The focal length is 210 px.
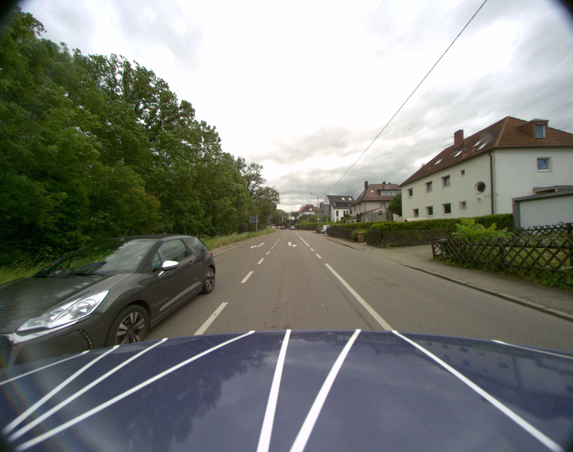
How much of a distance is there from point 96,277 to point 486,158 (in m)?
24.2

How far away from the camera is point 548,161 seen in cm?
1581

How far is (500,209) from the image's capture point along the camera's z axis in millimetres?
15643

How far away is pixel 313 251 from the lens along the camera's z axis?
1333 centimetres

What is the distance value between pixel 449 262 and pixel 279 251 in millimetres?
9211

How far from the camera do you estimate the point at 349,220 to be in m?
39.0

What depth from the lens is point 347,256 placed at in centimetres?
1107

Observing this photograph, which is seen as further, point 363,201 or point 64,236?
point 363,201

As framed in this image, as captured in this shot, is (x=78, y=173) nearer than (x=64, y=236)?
No

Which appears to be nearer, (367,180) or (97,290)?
(97,290)

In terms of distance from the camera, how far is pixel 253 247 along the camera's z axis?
1743 cm

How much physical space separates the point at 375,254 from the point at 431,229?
486 centimetres

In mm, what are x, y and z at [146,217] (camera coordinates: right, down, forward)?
(-9028, -554, 13416)

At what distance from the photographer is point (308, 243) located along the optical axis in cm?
1913

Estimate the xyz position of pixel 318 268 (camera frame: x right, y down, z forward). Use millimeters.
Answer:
(1236, 1649, 7979)

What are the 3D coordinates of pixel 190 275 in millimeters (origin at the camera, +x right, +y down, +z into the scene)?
(-1907, 975, 4107)

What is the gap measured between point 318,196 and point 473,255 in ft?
118

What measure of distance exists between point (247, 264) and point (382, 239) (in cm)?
942

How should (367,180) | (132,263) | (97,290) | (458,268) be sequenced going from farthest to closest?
(367,180)
(458,268)
(132,263)
(97,290)

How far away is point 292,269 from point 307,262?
1641 mm

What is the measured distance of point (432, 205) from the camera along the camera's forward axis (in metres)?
22.8

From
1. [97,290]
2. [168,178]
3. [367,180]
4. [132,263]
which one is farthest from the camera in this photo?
[367,180]

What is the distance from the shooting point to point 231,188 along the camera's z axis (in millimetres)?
25871
